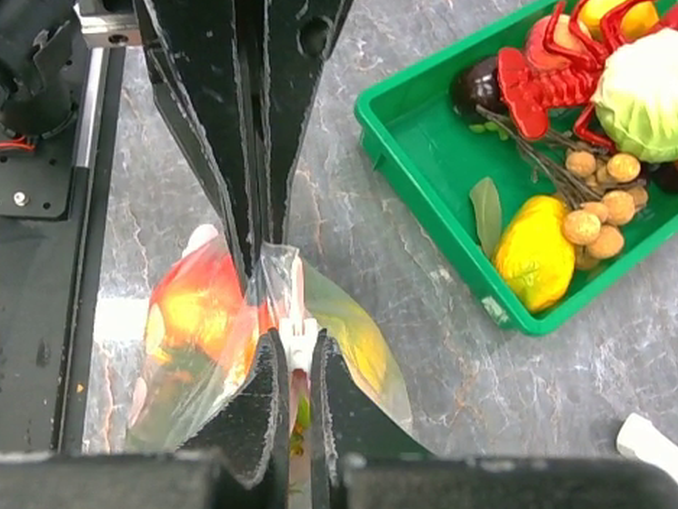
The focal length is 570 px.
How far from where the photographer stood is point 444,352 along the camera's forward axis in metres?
0.481

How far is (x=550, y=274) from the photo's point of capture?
450 mm

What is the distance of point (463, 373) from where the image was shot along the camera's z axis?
47.8cm

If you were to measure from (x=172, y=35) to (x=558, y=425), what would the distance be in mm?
462

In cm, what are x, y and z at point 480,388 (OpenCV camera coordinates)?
(11.9, 11.3, 47.7)

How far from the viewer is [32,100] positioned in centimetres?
41.9

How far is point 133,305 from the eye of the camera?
448 millimetres

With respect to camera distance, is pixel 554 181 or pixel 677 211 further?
pixel 677 211

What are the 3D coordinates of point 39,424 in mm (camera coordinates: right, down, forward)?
(-224, 127, 405)

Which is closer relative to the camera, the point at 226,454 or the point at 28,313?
the point at 226,454

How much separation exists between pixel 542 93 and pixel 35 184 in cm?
43.9

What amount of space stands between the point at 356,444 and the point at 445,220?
0.387 m

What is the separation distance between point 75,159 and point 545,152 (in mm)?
412

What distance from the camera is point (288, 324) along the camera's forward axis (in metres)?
0.142

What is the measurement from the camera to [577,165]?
49.6 centimetres

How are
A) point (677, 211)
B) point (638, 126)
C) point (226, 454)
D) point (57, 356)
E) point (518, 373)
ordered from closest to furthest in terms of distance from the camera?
1. point (226, 454)
2. point (57, 356)
3. point (638, 126)
4. point (518, 373)
5. point (677, 211)

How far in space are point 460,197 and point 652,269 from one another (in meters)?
0.197

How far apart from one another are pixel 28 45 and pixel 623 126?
444mm

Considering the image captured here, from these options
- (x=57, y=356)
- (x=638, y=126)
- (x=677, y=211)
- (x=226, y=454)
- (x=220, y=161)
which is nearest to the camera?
(x=226, y=454)

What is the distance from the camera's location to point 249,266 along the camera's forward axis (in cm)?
16.2

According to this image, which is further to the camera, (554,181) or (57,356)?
(554,181)

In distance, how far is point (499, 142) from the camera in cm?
55.7

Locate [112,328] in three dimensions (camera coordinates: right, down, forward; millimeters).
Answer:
(-180, 59, 439)
